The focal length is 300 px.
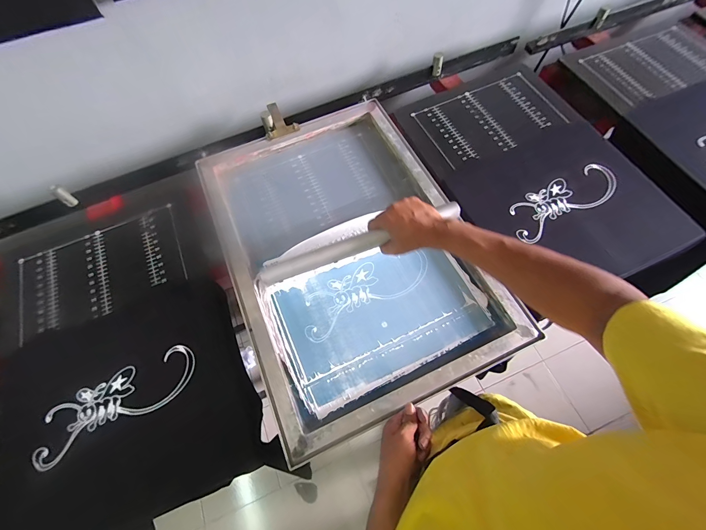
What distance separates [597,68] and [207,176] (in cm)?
100.4

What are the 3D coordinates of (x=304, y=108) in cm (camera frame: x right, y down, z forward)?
(-13.9, -44.4, 86.4)

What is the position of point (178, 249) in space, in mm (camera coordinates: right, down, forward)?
(-370, -33, 644)

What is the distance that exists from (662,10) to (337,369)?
1.281m

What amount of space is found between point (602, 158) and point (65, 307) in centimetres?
117.0

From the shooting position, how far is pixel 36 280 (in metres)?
0.625

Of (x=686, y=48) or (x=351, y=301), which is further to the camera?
(x=686, y=48)

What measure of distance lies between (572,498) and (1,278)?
0.984 m

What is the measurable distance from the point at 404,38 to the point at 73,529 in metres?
1.199

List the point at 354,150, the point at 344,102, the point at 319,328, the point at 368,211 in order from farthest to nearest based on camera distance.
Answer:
the point at 344,102 → the point at 354,150 → the point at 368,211 → the point at 319,328

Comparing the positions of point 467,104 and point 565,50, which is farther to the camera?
point 565,50

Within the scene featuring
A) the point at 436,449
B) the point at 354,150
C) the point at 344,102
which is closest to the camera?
the point at 436,449

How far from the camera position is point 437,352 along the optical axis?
533mm

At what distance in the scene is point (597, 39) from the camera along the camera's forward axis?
2.735 ft

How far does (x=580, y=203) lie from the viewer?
2.114 ft

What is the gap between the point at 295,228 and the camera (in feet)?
2.106

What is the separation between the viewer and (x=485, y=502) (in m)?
0.277

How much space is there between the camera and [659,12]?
2.757ft

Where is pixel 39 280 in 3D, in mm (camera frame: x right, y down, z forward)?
(-642, 32, 622)

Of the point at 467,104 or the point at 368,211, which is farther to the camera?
the point at 467,104

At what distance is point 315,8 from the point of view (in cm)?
69.8

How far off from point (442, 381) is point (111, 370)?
584 mm

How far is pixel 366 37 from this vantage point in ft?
2.451
